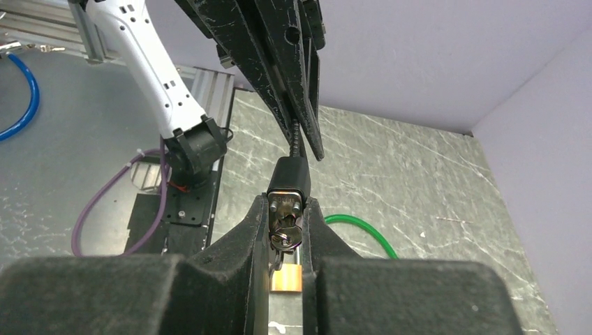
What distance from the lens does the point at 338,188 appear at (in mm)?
652

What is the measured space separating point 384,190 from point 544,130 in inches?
15.96

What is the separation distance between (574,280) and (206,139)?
751 mm

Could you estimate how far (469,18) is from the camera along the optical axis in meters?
0.62

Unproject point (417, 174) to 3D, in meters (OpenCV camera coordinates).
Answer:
(0.283, 0.021, 0.739)

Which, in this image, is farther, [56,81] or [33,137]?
[56,81]

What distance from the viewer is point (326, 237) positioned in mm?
93

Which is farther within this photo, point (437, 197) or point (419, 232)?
point (437, 197)

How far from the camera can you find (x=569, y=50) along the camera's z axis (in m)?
0.67

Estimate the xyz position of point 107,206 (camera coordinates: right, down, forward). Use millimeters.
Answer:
(-322, 67, 498)

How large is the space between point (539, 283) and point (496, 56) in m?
0.52

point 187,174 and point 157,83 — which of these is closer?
point 157,83

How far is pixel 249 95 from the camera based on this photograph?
730 mm

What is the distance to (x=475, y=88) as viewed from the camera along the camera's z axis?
2.556 feet

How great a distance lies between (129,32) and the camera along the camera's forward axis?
1.277ft

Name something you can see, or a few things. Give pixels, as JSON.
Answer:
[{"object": "silver key", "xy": [285, 238]}]

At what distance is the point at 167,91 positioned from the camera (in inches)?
16.62

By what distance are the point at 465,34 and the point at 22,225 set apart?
88.3 centimetres
